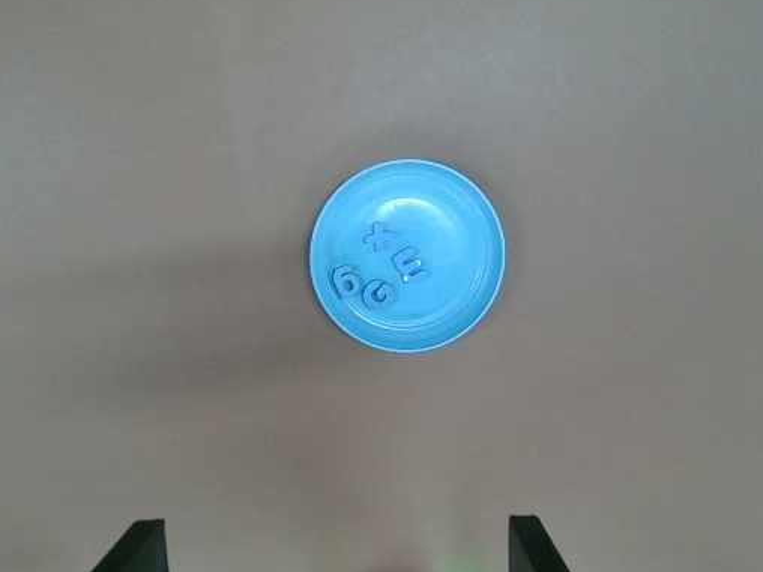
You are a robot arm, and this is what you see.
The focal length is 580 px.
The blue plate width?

0.195m

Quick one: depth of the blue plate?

0.601m

